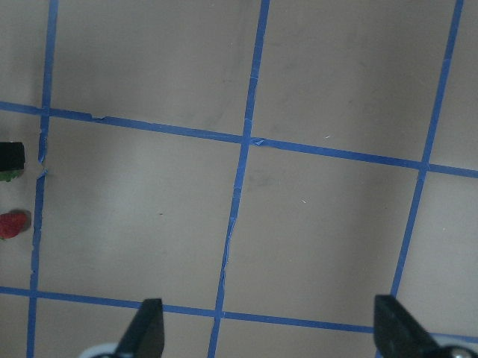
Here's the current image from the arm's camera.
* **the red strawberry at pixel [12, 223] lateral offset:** left by 288 mm
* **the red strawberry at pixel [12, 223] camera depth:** 415 mm
